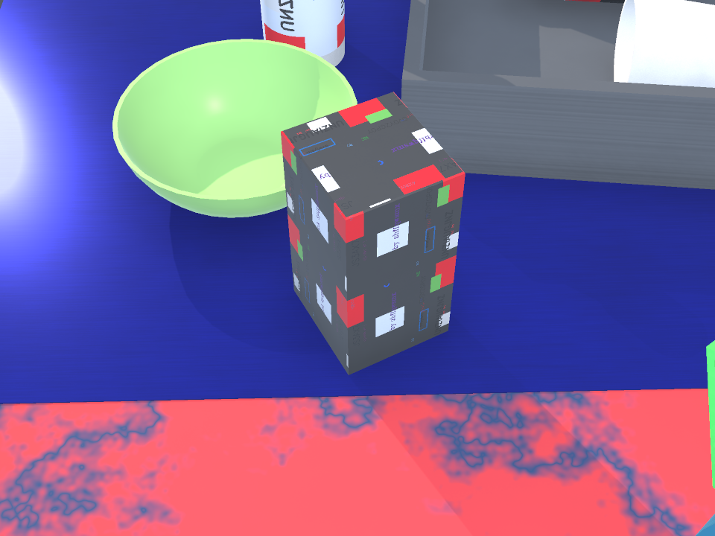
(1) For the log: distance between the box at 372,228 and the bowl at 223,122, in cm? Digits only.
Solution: 24.6
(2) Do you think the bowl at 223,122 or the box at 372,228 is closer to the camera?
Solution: box
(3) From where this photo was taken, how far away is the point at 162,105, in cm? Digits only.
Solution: 65.5
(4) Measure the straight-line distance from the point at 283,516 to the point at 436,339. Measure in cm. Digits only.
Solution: 13.7
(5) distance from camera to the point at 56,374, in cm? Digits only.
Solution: 54.9
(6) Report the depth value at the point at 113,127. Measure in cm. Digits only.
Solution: 60.7
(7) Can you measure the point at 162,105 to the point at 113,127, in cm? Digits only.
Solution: 5.7
